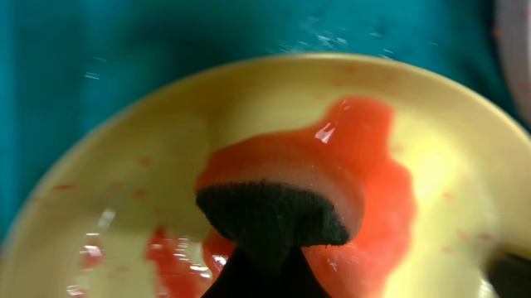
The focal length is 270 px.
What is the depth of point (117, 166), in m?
0.081
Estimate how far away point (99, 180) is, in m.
0.081
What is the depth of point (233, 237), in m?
0.087
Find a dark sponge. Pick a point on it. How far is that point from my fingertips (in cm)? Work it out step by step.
Where the fingertips would meet: at (264, 244), depth ≈ 9.5 cm
Dark sponge: at (274, 216), depth ≈ 8.5 cm
Ahead = object depth - fingertip depth = 8.5 - 9.5 = -1.0 cm
Right of the fingertips ≈ 0.3 cm
Down from the fingertips ≈ -1.3 cm
Distance = sqrt(ahead^2 + right^2 + down^2) = sqrt((-1.0)^2 + 0.3^2 + (-1.3)^2) = 1.7 cm
